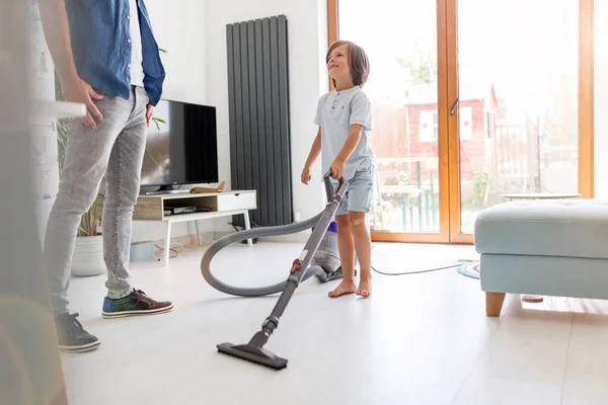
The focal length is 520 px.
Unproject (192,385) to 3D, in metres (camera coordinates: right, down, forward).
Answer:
(-0.26, 0.42, 1.21)

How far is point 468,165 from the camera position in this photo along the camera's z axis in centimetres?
377

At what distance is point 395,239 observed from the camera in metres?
3.95

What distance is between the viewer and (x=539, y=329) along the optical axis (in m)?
1.59

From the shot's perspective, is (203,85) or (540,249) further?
(203,85)

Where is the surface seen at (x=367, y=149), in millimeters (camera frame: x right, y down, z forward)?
(267, -224, 2199)

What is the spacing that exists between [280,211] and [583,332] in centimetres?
282

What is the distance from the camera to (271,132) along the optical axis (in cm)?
417

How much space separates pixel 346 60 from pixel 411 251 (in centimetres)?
162

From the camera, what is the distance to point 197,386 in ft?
3.94

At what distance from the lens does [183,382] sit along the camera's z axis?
1228 millimetres

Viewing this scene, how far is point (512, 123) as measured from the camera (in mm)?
3643

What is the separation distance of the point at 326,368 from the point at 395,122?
9.67 ft

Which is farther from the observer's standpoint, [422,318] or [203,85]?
[203,85]

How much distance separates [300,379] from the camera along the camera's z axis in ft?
4.04

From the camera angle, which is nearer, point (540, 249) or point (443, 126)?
point (540, 249)

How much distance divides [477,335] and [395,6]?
3.07 m

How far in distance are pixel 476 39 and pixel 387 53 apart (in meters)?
0.65

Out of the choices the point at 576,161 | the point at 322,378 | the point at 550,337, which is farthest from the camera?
the point at 576,161

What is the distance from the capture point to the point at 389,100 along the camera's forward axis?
4.00 m

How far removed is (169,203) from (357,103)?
202 centimetres

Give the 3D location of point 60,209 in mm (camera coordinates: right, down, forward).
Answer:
(-120, 3, 258)

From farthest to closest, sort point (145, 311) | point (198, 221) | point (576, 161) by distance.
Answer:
1. point (198, 221)
2. point (576, 161)
3. point (145, 311)
